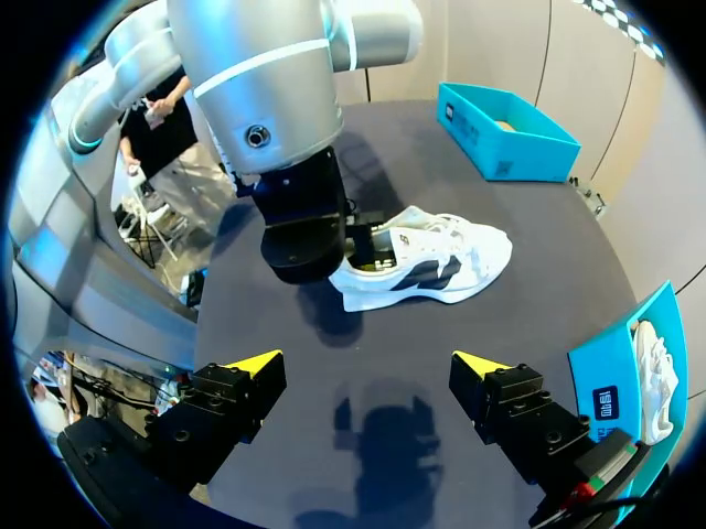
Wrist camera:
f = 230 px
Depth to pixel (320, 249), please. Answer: 6.6 inches or so.
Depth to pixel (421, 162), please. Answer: 20.2 inches or so.
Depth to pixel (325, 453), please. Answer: 9.4 inches or so.
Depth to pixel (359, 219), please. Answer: 9.4 inches or so.
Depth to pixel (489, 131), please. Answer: 15.3 inches or so.
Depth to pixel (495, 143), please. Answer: 15.1 inches or so.
